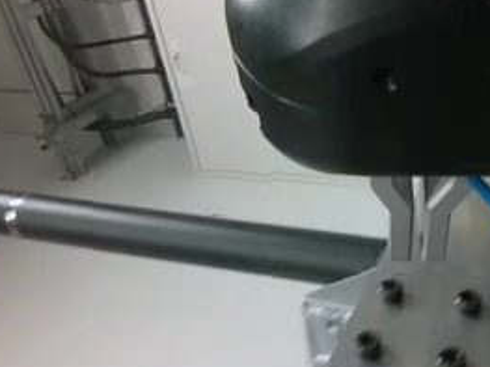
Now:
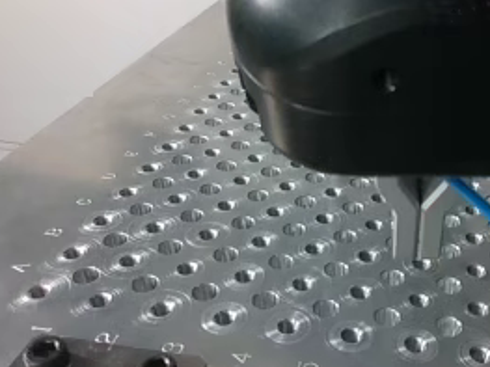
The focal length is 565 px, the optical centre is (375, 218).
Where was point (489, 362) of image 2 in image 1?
out of view
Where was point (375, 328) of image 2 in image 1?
out of view
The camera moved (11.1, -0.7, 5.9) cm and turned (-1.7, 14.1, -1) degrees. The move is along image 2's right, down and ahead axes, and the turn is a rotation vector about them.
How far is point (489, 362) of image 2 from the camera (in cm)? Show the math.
Same point in image 1: out of view, so can't triangulate
Estimated depth ≈ 17.1 cm
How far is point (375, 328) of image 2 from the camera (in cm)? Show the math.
Same point in image 1: out of view, so can't triangulate
Estimated depth ≈ 17.9 cm
